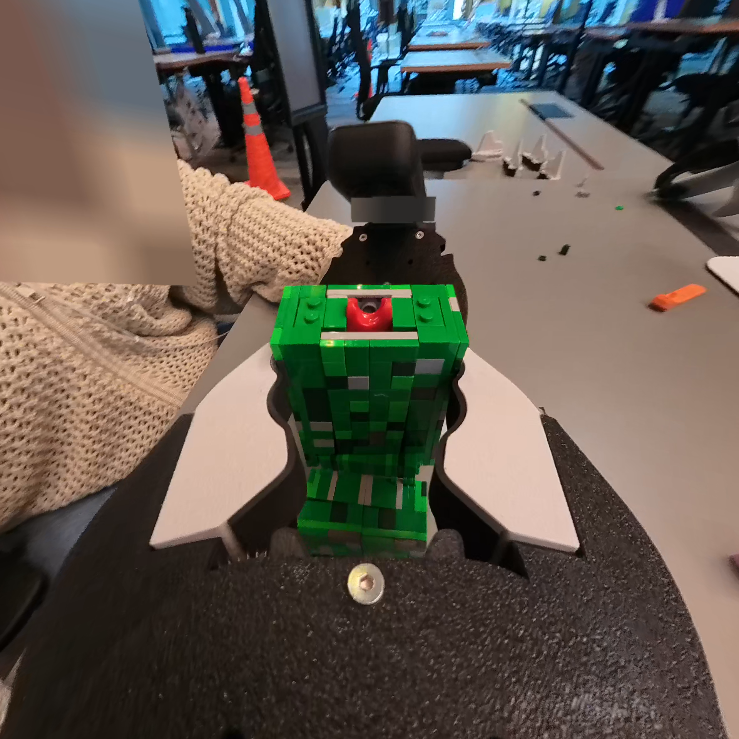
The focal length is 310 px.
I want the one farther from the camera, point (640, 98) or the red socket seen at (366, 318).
point (640, 98)
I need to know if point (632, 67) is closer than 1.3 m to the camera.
No
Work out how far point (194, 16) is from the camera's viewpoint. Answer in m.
3.103
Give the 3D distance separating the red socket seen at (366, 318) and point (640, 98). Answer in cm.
453.2
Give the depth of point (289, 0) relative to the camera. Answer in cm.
62.0
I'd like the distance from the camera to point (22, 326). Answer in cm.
22.8
